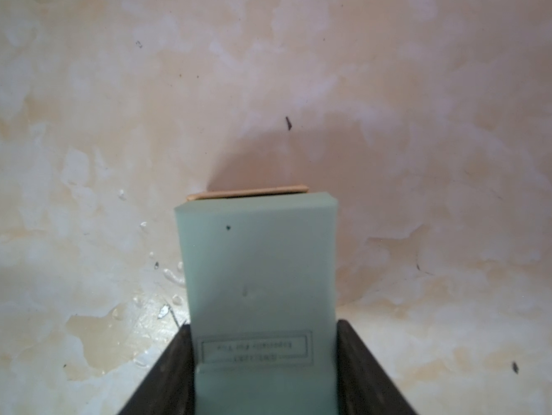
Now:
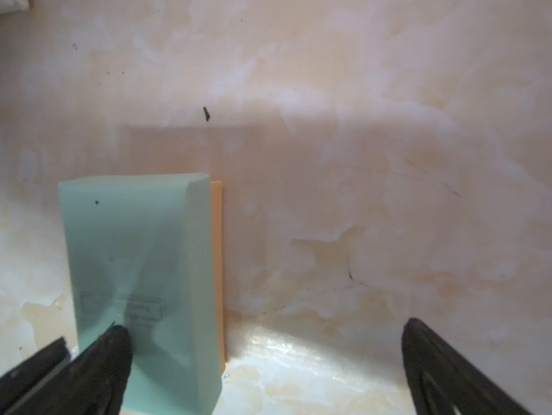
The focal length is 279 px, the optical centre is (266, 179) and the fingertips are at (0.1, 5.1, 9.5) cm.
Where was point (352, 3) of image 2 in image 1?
[422, 37]
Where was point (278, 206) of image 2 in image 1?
[356, 208]
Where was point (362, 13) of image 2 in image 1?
[431, 46]
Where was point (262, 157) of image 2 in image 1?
[342, 165]
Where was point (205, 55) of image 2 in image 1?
[288, 68]
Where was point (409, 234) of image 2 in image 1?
[465, 230]
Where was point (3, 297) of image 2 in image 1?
[41, 312]
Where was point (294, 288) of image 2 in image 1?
[370, 280]
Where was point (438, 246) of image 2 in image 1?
[486, 239]
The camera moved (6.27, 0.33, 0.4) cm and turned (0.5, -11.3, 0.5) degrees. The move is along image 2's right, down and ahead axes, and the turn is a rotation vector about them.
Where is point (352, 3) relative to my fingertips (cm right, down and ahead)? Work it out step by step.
In image 1: (422, 37)
Lens distortion: small
With the camera's turn undone = (422, 37) rotated by (-0.5, 11.3, -0.5) degrees = (502, 18)
Disparity in x = 502 - 352 = 150 px
Pixels from centre = 502 - 266 = 236 px
Depth = (focal length * move right - pixels from centre * move ahead) / disparity = (279 * 6.27 - 236 * 0.4) / 150 = (1749.33 - 94.4) / 150 = 1654.93 / 150 = 11.0 cm
Right of the camera: about 3.4 cm
Down from the camera: about -6.4 cm
Offset = (right, down, depth) - fingertips = (3.4, -6.4, 11.0) - (0.1, 5.1, 9.5) = (3.3, -11.5, 1.5) cm
Between the fingers? no
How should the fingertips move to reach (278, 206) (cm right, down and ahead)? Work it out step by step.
In image 1: (356, 208)
Lens distortion: small
With the camera's turn undone = (356, 208) rotated by (-0.5, 11.3, -0.5) degrees = (422, 212)
Disparity in x = 422 - 278 = 144 px
Pixels from centre = 422 - 266 = 156 px
Depth = (focal length * move right - pixels from centre * move ahead) / disparity = (279 * 6.27 - 156 * 0.4) / 144 = (1749.33 - 62.4) / 144 = 1686.93 / 144 = 11.7 cm
Right of the camera = (x - centre x) * depth / focal length = (278 - 266) * 11.7 / 279 = 0.5 cm
Down from the camera = (y - centre y) * depth / focal length = (206 - 179) * 11.7 / 279 = 1.1 cm
Offset = (right, down, depth) - fingertips = (0.5, 1.1, 11.7) - (0.1, 5.1, 9.5) = (0.4, -4.0, 2.2) cm
Between the fingers? no
